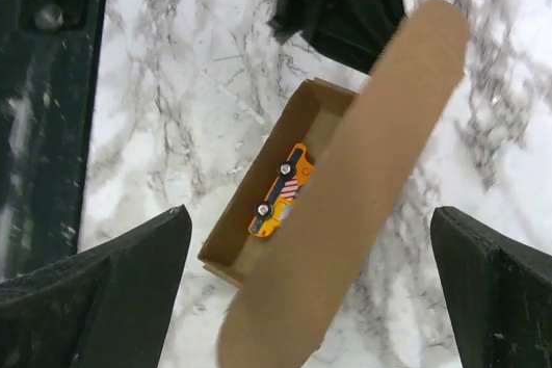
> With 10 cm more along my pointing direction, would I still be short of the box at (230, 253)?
no
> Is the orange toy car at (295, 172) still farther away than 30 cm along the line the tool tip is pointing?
no
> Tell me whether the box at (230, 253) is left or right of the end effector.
left
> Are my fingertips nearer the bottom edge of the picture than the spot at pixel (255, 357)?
no
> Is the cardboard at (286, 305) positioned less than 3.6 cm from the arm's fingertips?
no
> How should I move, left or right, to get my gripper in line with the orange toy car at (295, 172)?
left
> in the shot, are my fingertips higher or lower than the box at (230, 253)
higher
